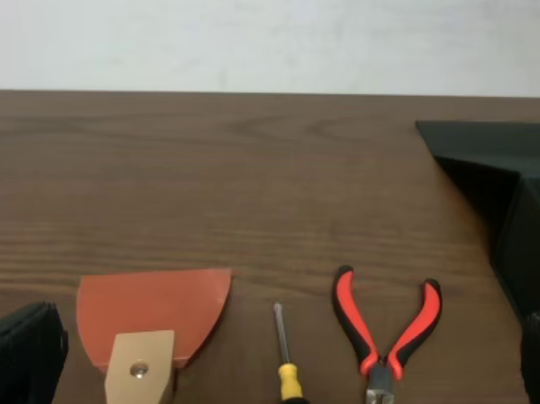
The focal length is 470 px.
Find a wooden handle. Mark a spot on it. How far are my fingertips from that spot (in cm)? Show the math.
Where the fingertips would meet: at (291, 332), depth: about 9.5 cm
Wooden handle: at (139, 372), depth: about 25.7 cm
Forward = object depth - fingertip depth = 25.7 - 9.5 = 16.2 cm
Right of the fingertips: about -8.5 cm
Down from the fingertips: about 8.0 cm
Total distance = sqrt(forward^2 + right^2 + down^2) = sqrt(16.2^2 + (-8.5)^2 + 8.0^2) = 20.0 cm
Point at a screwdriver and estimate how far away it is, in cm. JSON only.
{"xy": [290, 390], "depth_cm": 25.3}
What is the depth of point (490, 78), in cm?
65.8
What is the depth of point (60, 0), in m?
0.602
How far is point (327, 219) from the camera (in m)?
0.401
